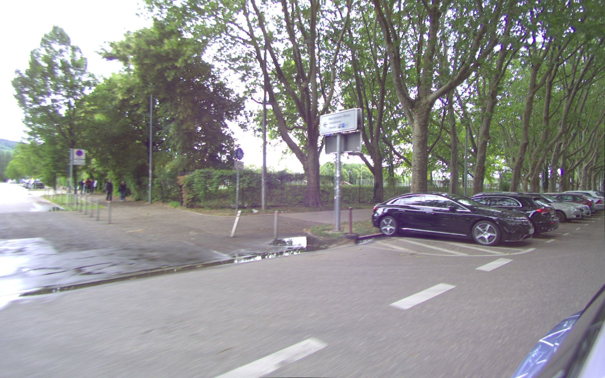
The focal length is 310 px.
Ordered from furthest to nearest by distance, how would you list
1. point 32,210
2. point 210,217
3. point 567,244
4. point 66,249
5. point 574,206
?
1. point 32,210
2. point 574,206
3. point 210,217
4. point 567,244
5. point 66,249

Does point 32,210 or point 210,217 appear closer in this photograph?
point 210,217

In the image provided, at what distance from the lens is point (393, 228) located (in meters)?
11.0

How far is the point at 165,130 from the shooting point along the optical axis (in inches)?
775

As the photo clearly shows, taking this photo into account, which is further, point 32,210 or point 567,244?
point 32,210

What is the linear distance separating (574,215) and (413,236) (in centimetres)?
1054

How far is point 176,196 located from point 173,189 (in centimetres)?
131

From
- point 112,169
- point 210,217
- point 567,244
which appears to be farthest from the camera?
point 112,169

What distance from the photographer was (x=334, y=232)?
10.6 m

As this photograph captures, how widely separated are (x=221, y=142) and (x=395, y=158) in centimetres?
2523

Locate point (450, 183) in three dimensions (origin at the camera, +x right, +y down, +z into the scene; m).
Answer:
(17.02, -0.19, 34.95)

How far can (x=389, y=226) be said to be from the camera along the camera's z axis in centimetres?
1108

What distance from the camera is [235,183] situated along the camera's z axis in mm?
17418

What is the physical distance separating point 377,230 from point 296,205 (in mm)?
8255

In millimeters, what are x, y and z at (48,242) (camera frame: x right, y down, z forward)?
(-6870, 1510, 8604)

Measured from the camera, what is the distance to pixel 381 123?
99.9 feet

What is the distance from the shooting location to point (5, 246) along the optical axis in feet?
26.0

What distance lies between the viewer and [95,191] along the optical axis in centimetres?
3639

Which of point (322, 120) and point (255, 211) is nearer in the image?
point (322, 120)

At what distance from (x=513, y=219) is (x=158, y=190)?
70.3 ft

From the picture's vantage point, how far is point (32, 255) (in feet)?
23.1

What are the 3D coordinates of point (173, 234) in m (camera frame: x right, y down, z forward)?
(-4.01, 1.53, 10.07)

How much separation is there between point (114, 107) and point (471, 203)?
23.3 meters
